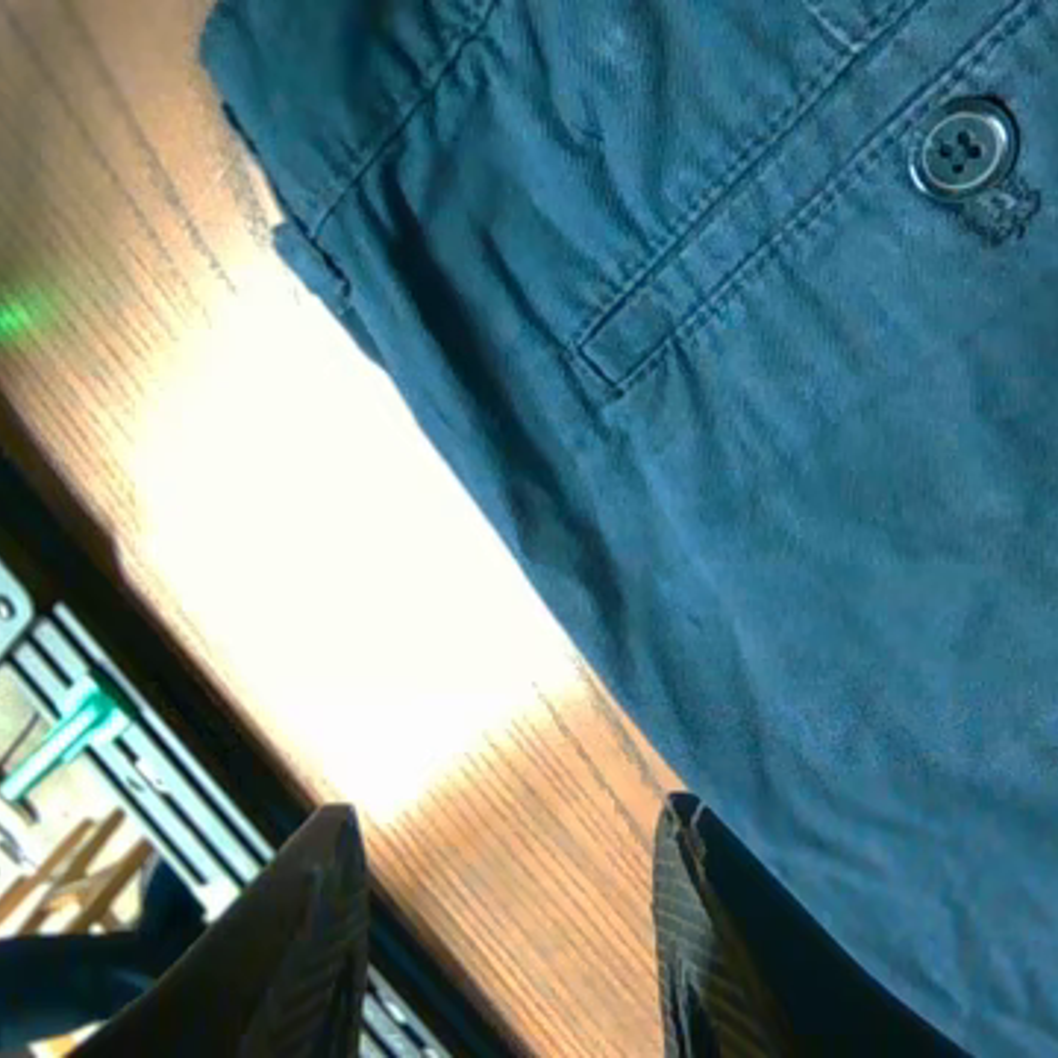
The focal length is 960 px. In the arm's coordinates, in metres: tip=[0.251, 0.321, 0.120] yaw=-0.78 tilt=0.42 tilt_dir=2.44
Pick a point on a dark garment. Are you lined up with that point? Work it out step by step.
Dark garment: at (959, 480)
Spot straight below the gripper: (740, 473)
Gap right in the picture ≈ 0.038 m
Gap up in the picture ≈ 0.005 m
Picture right, in the arm's axes = (cos(yaw), sin(yaw)) = (cos(-0.78), sin(-0.78)) = (0.711, -0.703)
Picture up, in the arm's axes = (-sin(yaw), cos(yaw)) = (0.703, 0.711)
Move = gap right × picture right + gap up × picture up = 0.038 × (0.711, -0.703) + 0.005 × (0.703, 0.711) = (0.031, -0.023) m
Goal = tip + move = (0.251, 0.321) + (0.031, -0.023) = (0.282, 0.298) m
Distance to move = √(0.031² + (-0.023)²) = 0.039 m
Lined up (within 0.02 m)? 0.039 ≥ 0.02, so no
